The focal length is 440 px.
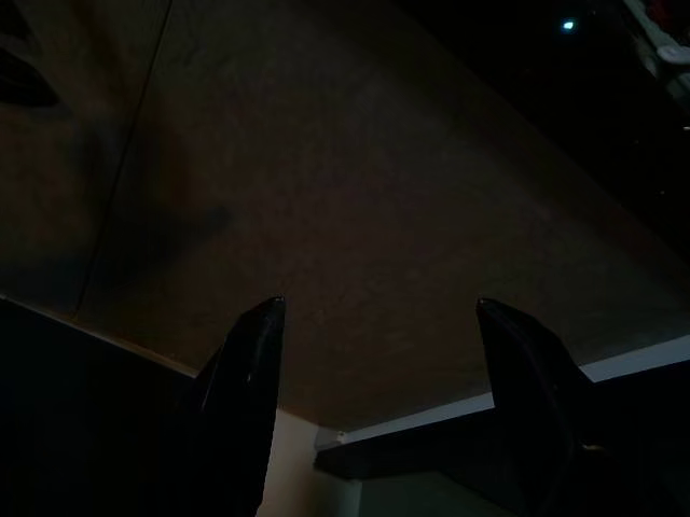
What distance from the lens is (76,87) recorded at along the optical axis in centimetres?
35.3

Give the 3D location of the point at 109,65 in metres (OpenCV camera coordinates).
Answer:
(-0.178, -0.142, 0.331)

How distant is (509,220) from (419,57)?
6.37 inches

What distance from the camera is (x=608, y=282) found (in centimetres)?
40.7

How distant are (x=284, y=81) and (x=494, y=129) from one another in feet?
0.508

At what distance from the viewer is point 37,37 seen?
32.5cm

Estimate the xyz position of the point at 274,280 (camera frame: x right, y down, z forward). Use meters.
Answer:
(-0.081, 0.033, 0.511)

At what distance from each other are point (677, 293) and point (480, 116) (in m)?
0.267

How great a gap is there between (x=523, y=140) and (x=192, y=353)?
25.31 inches

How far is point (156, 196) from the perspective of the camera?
0.438 meters

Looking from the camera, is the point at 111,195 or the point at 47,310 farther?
the point at 47,310

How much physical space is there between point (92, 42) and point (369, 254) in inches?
11.38

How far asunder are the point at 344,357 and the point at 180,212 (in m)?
0.316

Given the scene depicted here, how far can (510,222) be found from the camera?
1.229 ft

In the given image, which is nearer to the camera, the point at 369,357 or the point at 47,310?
the point at 369,357

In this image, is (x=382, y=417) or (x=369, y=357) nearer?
(x=369, y=357)

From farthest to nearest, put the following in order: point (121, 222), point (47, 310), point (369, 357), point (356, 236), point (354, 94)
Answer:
point (47, 310) → point (369, 357) → point (121, 222) → point (356, 236) → point (354, 94)

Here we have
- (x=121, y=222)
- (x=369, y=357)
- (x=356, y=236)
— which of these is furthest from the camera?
(x=369, y=357)

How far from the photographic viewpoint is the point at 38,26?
31.7 centimetres

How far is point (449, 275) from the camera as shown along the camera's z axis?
0.445m

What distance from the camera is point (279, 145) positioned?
0.360 metres

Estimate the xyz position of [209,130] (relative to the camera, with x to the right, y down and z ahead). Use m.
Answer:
(-0.111, -0.100, 0.361)

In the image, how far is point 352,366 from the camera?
2.154 ft
